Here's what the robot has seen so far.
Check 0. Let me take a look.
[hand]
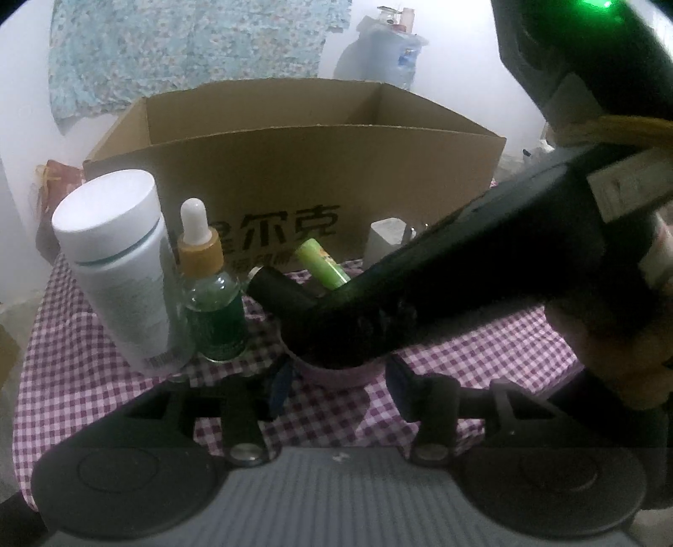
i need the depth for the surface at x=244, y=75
113 cm
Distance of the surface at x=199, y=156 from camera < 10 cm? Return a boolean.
false
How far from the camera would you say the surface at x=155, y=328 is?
15 cm
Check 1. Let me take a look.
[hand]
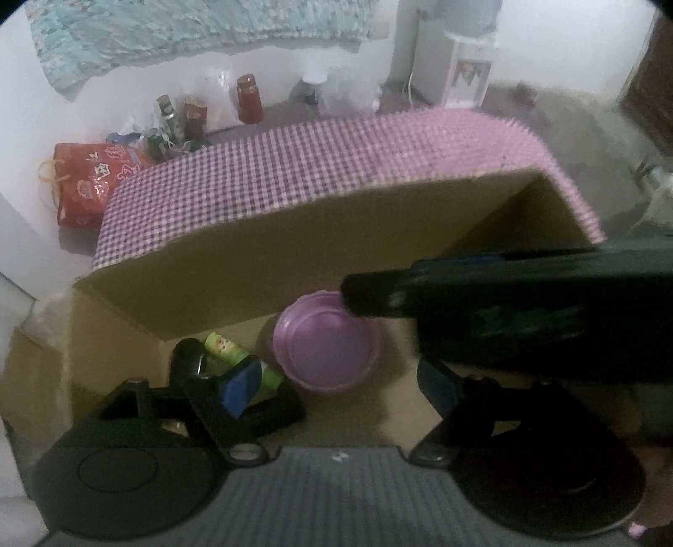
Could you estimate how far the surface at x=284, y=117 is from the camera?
109 cm
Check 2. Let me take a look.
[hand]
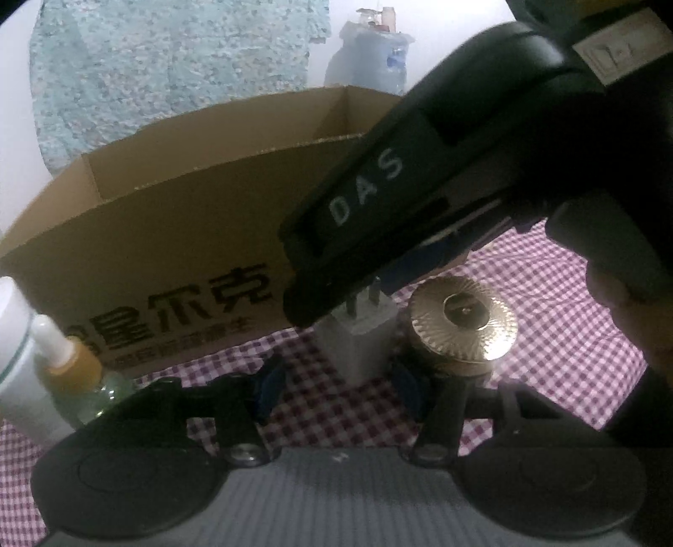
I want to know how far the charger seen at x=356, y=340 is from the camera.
14 cm
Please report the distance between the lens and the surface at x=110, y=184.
27 cm
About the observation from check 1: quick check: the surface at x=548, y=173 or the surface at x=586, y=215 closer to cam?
the surface at x=548, y=173
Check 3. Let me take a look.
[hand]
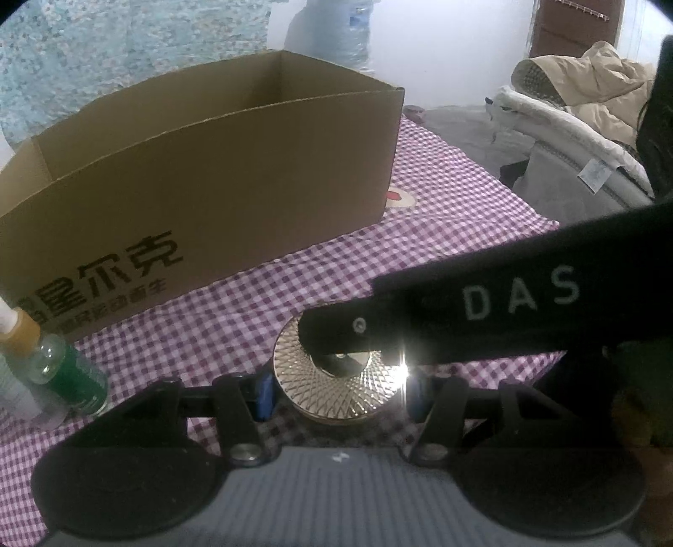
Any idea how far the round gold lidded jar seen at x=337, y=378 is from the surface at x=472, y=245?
19 cm
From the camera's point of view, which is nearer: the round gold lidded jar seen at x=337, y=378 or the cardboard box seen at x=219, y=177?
the round gold lidded jar
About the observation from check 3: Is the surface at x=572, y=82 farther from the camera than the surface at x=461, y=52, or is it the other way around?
the surface at x=461, y=52
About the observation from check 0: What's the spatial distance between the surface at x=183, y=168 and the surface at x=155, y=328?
9 cm
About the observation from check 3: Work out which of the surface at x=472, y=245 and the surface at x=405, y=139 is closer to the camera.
the surface at x=472, y=245
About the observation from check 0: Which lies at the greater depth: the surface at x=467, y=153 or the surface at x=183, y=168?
the surface at x=467, y=153
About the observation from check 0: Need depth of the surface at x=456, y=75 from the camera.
156 cm
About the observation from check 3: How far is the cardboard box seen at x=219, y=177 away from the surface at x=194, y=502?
16 cm
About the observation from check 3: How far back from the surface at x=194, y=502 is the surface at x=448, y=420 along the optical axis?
3 cm
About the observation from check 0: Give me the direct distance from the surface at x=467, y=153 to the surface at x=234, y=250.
20 cm
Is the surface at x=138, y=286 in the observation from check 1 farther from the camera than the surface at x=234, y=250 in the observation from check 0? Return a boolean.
false
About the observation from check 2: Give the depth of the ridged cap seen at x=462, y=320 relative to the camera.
15 cm
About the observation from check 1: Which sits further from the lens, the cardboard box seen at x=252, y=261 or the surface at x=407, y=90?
the surface at x=407, y=90
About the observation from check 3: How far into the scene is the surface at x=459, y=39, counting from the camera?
147 cm
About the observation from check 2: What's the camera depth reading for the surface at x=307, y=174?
14 cm
